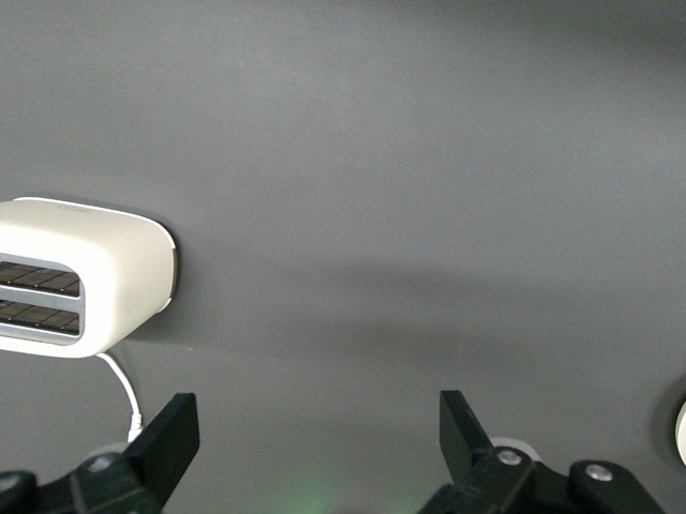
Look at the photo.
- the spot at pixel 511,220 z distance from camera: 53.7 centimeters
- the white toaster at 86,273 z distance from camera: 39.8 centimeters
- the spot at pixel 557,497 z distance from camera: 9.9 centimeters
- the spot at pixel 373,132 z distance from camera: 51.3 centimeters
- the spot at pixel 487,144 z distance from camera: 51.4 centimeters
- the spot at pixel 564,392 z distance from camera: 59.8 centimeters
